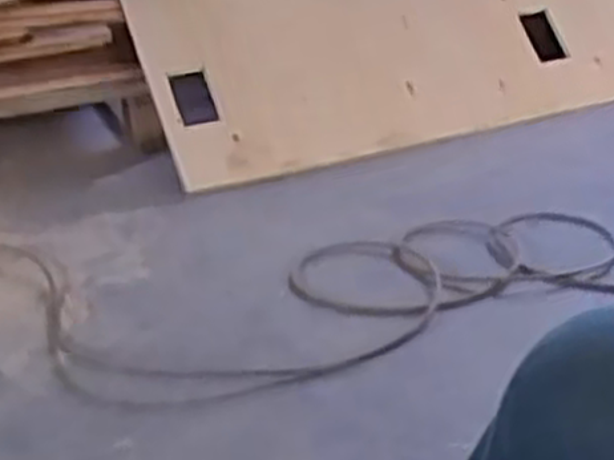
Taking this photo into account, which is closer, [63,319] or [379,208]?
[63,319]

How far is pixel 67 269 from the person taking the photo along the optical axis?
1825 millimetres

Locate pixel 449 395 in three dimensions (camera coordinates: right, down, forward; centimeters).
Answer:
(19.2, 22.1, 142.1)

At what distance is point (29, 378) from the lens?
1.517 m

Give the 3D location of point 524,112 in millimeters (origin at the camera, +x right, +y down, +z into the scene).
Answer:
(522, -283, 2471)

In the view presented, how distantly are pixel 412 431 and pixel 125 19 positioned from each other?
1.299m

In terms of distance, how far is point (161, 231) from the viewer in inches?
76.01

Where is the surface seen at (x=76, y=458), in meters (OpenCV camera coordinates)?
(-0.290, 0.285, 1.335)

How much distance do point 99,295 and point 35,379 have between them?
9.32 inches

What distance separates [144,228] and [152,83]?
1.574ft

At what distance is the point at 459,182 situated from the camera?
209.3cm

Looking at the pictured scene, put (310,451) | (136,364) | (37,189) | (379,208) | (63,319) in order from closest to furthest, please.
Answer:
1. (310,451)
2. (136,364)
3. (63,319)
4. (379,208)
5. (37,189)

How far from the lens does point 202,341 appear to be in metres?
1.554

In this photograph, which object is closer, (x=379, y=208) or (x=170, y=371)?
(x=170, y=371)

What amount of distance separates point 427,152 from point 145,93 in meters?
0.645

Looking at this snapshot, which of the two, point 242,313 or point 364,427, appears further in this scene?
point 242,313

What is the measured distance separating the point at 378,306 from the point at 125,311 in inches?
15.73

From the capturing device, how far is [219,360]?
59.45 inches

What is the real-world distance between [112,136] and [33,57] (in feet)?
0.811

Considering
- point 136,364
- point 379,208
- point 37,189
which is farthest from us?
point 37,189

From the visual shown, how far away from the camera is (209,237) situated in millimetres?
1892

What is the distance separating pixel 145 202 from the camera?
81.19 inches

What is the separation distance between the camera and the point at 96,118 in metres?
2.296
